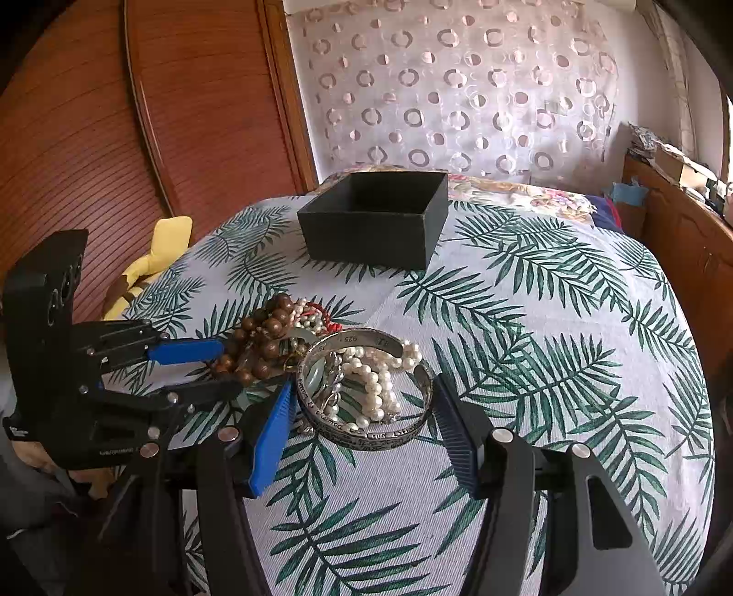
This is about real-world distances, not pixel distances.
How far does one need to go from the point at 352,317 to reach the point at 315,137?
93.46 inches

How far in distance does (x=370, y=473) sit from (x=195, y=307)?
25.5 centimetres

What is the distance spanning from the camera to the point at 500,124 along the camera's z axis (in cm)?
146.3

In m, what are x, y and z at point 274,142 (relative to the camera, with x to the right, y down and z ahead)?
(-0.430, -0.787, 1.116)

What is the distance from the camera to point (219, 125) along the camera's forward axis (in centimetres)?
81.9

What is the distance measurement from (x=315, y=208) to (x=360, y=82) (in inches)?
81.08

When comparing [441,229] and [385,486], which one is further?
[441,229]

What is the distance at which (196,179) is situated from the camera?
81.7 cm

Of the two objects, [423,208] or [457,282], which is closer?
[457,282]

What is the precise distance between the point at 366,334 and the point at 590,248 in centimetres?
28.9

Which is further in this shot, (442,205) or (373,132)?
(373,132)

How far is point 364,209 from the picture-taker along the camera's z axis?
35.4 cm

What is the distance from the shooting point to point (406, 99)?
5.236 feet

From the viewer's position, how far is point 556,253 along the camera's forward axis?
244 millimetres

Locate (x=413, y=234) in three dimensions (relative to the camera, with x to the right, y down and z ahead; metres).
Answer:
(0.040, -0.062, 0.229)

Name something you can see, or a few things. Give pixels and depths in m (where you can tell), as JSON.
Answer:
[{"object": "black open box", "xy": [376, 225], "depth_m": 0.236}, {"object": "silver cuff bracelet", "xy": [367, 436]}, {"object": "table", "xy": [527, 344], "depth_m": 0.176}, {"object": "yellow cushion", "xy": [156, 257], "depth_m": 0.539}]

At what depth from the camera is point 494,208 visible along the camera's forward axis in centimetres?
33.0

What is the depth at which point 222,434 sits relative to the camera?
0.07 m
